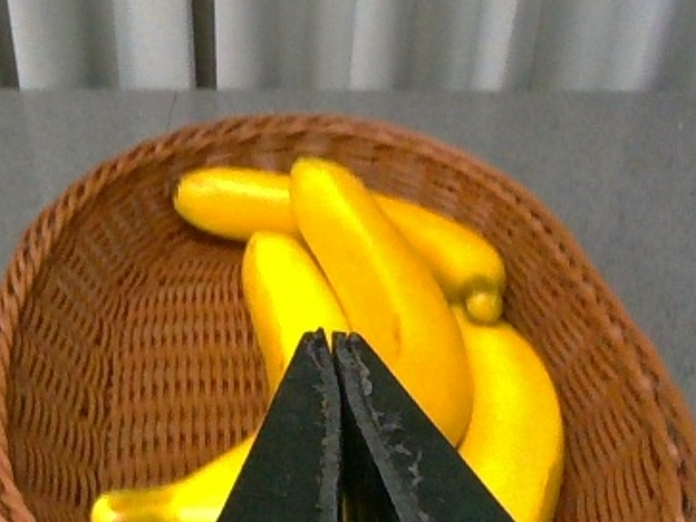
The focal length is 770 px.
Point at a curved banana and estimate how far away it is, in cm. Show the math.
Position in the image: (512, 448)
Edge pixels: (468, 429), (562, 429)
Size in pixels = 562 - 468 = 94 px
Physical size ≈ 3.5 cm
Depth = focal length · physical size / size in pixels = 770 · 3.5 / 94 = 28.7 cm
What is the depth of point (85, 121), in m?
0.613
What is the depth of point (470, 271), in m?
0.352
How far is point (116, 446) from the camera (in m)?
0.322
